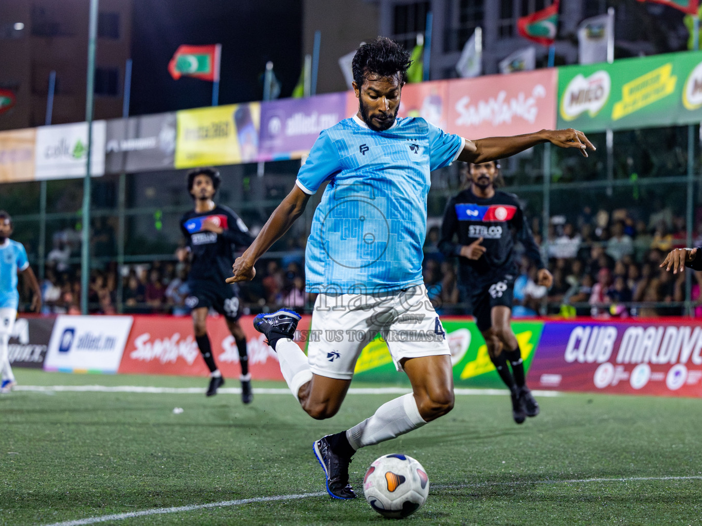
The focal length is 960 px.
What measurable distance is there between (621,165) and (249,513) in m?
14.8

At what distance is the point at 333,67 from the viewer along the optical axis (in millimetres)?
32886

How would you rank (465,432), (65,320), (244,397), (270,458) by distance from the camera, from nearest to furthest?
1. (270,458)
2. (465,432)
3. (244,397)
4. (65,320)

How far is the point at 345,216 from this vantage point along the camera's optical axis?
460 centimetres

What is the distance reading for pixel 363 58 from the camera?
4539 millimetres

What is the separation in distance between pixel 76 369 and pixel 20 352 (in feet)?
4.96

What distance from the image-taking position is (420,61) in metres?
19.0

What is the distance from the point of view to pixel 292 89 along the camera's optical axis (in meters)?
33.2

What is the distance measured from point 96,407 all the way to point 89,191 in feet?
41.1

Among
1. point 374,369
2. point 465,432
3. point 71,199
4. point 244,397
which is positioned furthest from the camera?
point 71,199

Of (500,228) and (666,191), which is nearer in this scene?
(500,228)

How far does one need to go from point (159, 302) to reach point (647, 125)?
11043mm

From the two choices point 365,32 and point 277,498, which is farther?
point 365,32

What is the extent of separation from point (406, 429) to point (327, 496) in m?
0.56

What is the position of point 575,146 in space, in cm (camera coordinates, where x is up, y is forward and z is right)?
(59, 479, 113)

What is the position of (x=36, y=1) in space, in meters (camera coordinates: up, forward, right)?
(12.17, 44.60, -14.62)

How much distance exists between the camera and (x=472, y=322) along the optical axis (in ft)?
46.0

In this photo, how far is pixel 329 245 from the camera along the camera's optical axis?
464cm

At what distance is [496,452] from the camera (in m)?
6.67

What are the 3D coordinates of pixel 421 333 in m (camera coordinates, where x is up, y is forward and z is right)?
(-0.33, 4.53, 0.34)

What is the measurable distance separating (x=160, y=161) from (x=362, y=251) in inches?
668

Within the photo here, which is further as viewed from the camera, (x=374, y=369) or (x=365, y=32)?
(x=365, y=32)

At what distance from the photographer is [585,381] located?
42.5 feet
